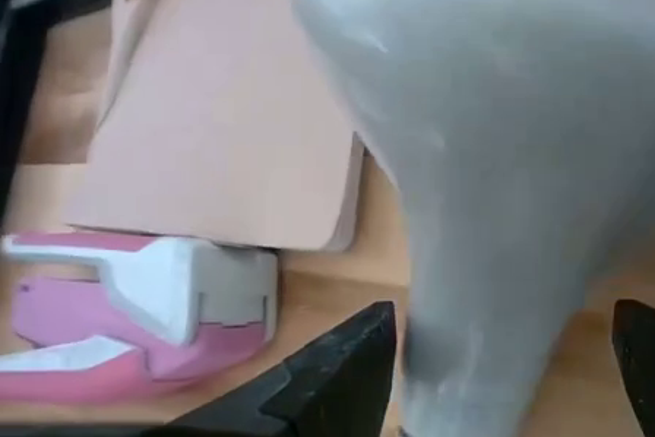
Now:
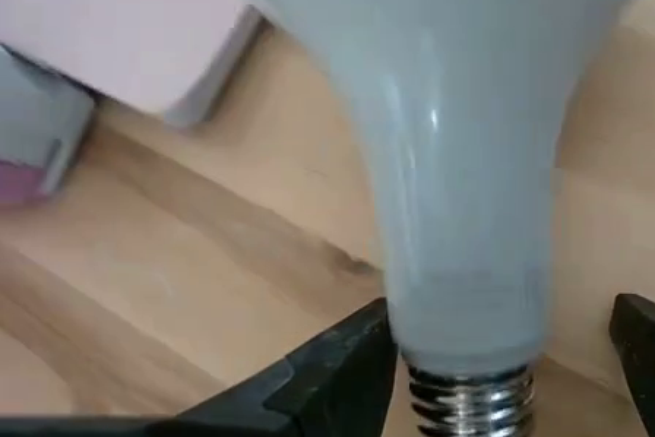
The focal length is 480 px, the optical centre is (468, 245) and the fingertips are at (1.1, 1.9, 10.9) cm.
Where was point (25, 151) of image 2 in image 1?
[247, 312]
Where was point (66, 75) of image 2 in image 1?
[257, 245]
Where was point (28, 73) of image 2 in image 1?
[234, 257]
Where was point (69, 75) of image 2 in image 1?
[258, 244]
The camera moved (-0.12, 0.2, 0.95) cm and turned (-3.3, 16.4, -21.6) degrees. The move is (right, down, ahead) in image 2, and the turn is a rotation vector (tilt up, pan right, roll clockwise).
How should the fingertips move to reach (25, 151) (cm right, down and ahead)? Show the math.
Match in image 1: (247, 312)
Lens distortion: small, but there's too little parallax to triangulate reliably
Estimated depth ≈ 12.6 cm
Right of the camera ≈ -11.8 cm
Down from the camera ≈ -2.5 cm
From the fingertips = (right, down, depth) - fingertips = (-11.8, -2.5, 12.6) - (1.1, 1.9, 10.9) = (-12.9, -4.4, 1.7) cm
Between the fingers? no
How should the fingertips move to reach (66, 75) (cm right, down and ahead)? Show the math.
Match in image 1: (257, 245)
Lens distortion: small, but there's too little parallax to triangulate reliably
Estimated depth ≈ 12.9 cm
Right of the camera ≈ -11.0 cm
Down from the camera ≈ -4.7 cm
From the fingertips = (right, down, depth) - fingertips = (-11.0, -4.7, 12.9) - (1.1, 1.9, 10.9) = (-12.1, -6.6, 2.0) cm
Between the fingers? no
